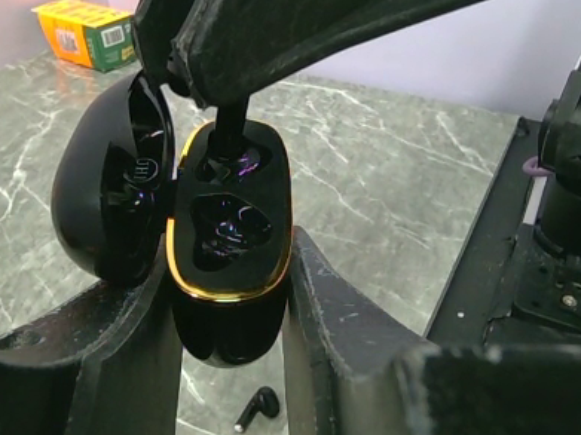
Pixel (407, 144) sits 63.4 centimetres from the camera.
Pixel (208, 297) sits 10.2 centimetres from the camera.
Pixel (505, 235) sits 52.1 centimetres from the camera.
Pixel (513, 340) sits 41.2 centimetres from the camera.
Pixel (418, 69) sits 76.5 centimetres from the camera.
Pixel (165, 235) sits 11.3 centimetres from the camera.
